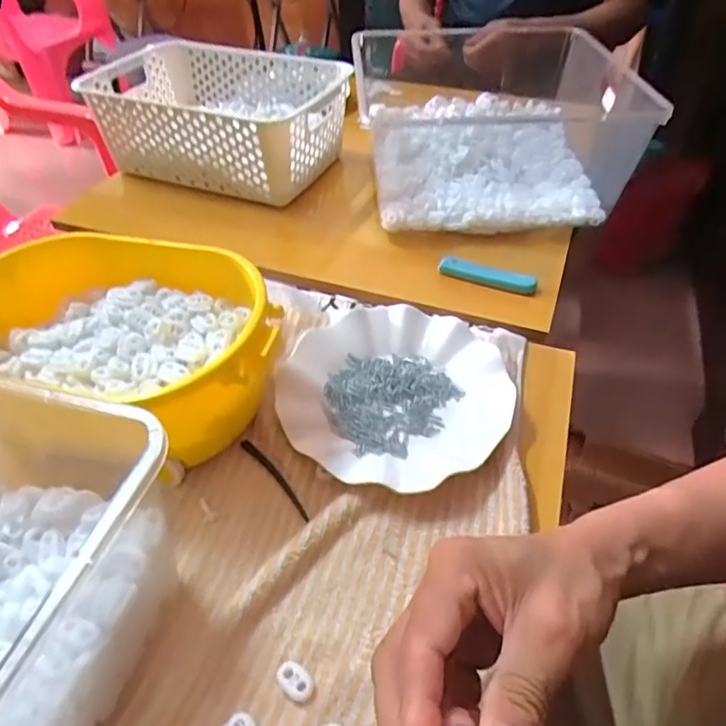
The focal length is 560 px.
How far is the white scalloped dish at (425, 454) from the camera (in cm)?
44.9
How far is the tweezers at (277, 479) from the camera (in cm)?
40.8
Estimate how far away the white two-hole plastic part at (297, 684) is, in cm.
31.3
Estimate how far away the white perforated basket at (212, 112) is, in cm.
73.4
